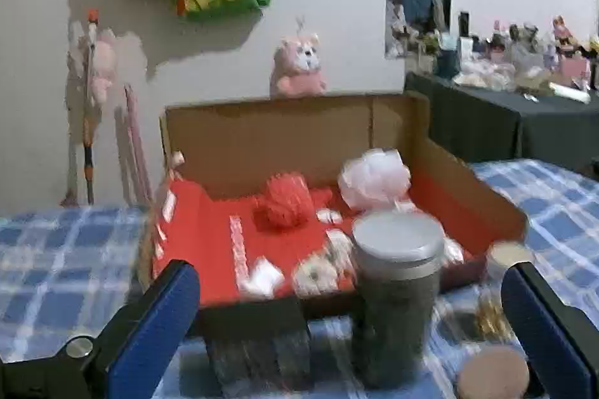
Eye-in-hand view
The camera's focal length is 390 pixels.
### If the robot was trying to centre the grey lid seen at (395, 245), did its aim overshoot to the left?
yes

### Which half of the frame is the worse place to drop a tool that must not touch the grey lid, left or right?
right

